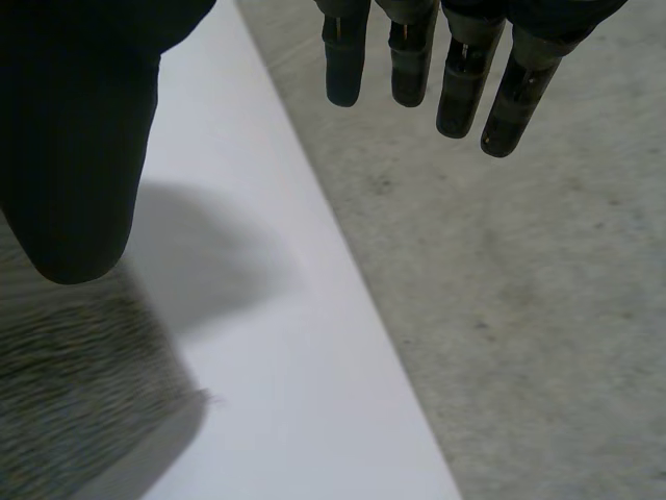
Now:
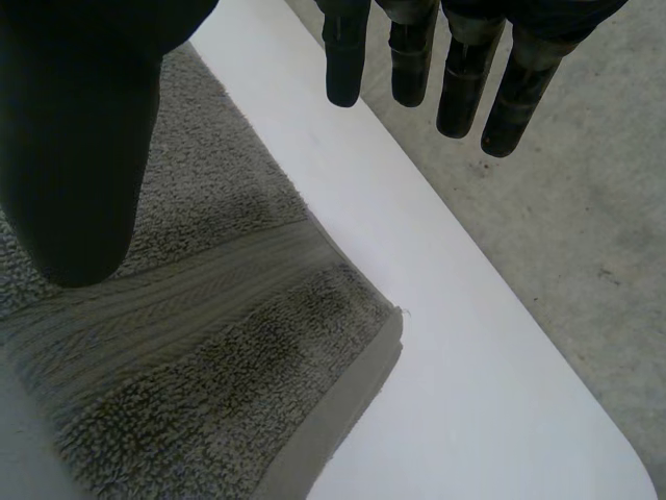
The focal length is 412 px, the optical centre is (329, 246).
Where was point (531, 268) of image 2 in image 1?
[409, 306]
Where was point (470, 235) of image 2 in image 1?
[353, 257]
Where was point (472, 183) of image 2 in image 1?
[367, 199]
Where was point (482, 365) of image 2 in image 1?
[328, 412]
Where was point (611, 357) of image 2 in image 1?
[469, 419]
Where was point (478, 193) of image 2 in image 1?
[371, 210]
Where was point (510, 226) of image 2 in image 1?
[397, 255]
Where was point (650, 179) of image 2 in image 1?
[543, 235]
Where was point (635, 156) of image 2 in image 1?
[533, 208]
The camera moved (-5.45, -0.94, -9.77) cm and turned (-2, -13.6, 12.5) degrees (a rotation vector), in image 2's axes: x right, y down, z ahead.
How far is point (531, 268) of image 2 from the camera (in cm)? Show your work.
In image 1: (409, 306)
Lens distortion: small
Corrected for the turn = (409, 306) rotated by (2, 13.6, -12.5) degrees = (527, 264)
Parallax in x = 527 - 531 = -4 px, too small to triangulate
Depth by eye ~ 56.2 cm
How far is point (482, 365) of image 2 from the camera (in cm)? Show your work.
In image 1: (328, 412)
Lens distortion: small
Corrected for the turn = (328, 412) rotated by (2, 13.6, -12.5) degrees = (462, 387)
Parallax in y = 387 - 365 = 22 px
Pixels from centre = 387 - 246 = 141 px
Depth = (focal length * move down - pixels from centre * move ahead) / parallax = (412 * (-0.94) - 141 * (-9.77)) / 22 = (-387.28 - (-1377.57)) / 22 = 990.29 / 22 = 45.0 cm
